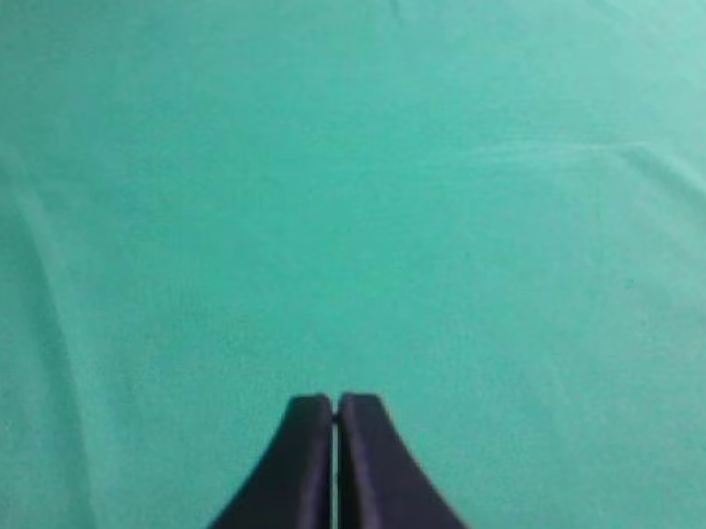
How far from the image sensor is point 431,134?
40.8 centimetres

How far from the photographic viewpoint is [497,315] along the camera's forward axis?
0.321m

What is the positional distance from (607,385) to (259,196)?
17.6 cm

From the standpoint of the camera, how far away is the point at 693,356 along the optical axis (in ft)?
1.010

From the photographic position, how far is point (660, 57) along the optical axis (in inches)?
18.16

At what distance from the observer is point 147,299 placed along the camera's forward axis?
0.330m

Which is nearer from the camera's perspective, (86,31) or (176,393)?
(176,393)

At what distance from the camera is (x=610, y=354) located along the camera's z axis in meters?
0.308

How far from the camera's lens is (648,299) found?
327mm

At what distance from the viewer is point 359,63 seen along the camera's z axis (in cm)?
45.7

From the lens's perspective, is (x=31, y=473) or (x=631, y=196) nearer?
(x=31, y=473)

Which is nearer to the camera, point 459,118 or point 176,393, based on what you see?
point 176,393

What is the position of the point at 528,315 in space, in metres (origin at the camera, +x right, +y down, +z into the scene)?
(0.070, 0.021, 0.321)

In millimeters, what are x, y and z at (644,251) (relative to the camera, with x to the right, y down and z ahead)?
(125, -6, 347)

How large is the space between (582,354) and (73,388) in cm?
19.5

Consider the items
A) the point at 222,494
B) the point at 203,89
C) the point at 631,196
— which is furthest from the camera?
the point at 203,89

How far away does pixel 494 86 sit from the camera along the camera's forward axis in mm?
440

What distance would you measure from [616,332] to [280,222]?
151 mm

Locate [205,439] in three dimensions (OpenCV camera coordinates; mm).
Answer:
(-53, 63, 282)

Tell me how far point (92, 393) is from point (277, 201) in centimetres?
12.5

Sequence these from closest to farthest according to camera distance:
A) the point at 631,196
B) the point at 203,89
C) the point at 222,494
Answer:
the point at 222,494 < the point at 631,196 < the point at 203,89

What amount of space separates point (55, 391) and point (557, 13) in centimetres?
37.2

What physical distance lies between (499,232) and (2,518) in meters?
0.227
